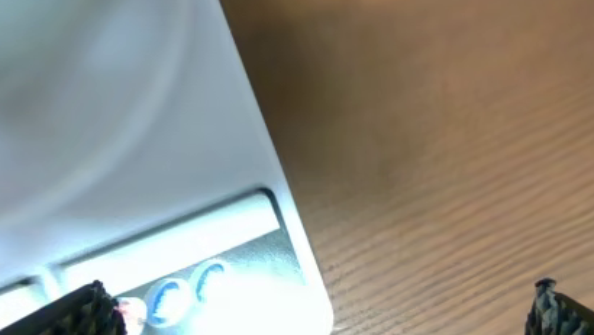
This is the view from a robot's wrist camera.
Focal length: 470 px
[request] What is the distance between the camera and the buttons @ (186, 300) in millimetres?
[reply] 152
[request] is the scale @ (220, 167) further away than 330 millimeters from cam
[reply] No.
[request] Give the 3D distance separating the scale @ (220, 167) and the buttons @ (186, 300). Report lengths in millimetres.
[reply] 43
